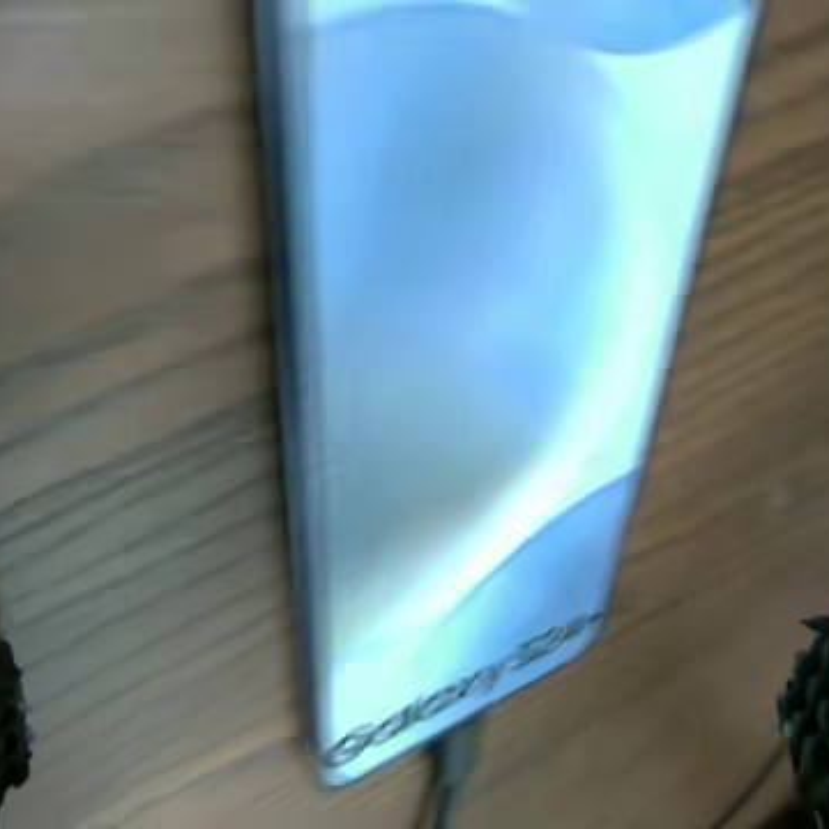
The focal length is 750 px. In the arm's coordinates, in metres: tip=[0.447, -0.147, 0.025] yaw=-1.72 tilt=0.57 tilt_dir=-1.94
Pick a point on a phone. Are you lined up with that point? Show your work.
Phone: at (498, 346)
Going straight down, the gripper lands at: (280, 547)
Gap right in the image ≈ 0.035 m
Gap up in the image ≈ 0.028 m
Image right, in the arm's axes = (cos(yaw), sin(yaw)) = (cos(-1.72), sin(-1.72)) = (-0.149, -0.989)
Image up, in the arm's axes = (-sin(yaw), cos(yaw)) = (0.989, -0.149)
Move = gap right × image right + gap up × image up = 0.035 × (-0.149, -0.989) + 0.028 × (0.989, -0.149) = (0.022, -0.039) m
Target = tip + move = (0.447, -0.147) + (0.022, -0.039) = (0.469, -0.186) m
Distance to move = √(0.022² + (-0.039)²) = 0.045 m
Lined up (within 0.02 m)? 0.045 ≥ 0.02, so no
